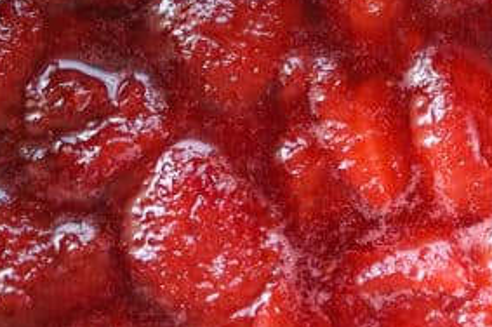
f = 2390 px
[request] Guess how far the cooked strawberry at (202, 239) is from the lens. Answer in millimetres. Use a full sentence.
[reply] Seen from the camera, the cooked strawberry at (202, 239) lies at a depth of 410 millimetres.
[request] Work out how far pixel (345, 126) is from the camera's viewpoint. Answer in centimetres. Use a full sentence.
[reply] The range from the camera to pixel (345, 126) is 42.6 centimetres.
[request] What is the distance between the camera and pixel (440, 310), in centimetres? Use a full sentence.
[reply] From where the picture was taken, pixel (440, 310) is about 41.3 centimetres away.
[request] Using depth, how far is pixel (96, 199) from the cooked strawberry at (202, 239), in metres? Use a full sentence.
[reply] The direct distance between pixel (96, 199) and the cooked strawberry at (202, 239) works out to 0.022 metres.
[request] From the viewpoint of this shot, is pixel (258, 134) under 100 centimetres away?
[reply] Yes
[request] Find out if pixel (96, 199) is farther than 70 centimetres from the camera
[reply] No
